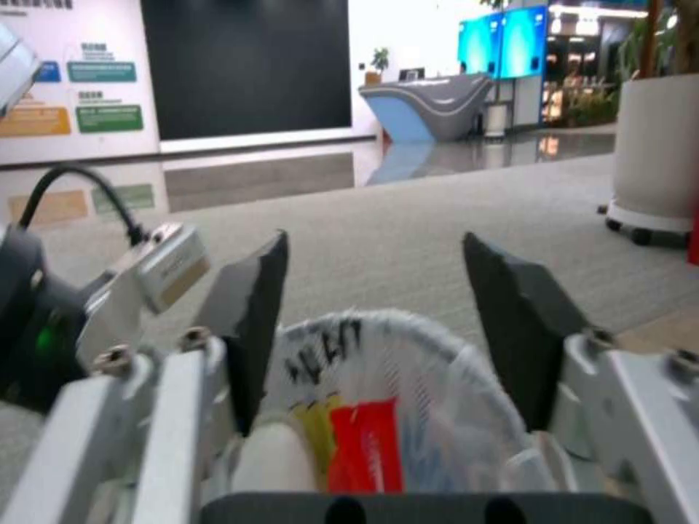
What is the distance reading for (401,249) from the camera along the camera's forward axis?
147.7 centimetres

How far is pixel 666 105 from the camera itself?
1.24m

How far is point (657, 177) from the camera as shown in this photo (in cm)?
131.4

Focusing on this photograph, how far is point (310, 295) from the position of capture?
45.90 inches

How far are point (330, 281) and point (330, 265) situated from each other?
4.95 inches

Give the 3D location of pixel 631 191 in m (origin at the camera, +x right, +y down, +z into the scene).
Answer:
(1.148, -0.220, 1.394)

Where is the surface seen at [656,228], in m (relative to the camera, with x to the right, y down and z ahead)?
(1.169, -0.099, 1.305)

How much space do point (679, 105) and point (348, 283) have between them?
1258 mm

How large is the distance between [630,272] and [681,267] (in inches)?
6.36

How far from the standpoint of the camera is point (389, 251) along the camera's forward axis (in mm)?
1471

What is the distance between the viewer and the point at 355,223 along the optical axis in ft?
6.04

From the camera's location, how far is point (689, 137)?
121.9 cm

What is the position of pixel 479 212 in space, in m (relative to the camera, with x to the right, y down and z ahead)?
(0.688, -0.201, 1.825)

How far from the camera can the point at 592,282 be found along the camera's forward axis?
105.6cm

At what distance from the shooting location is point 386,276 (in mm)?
1255
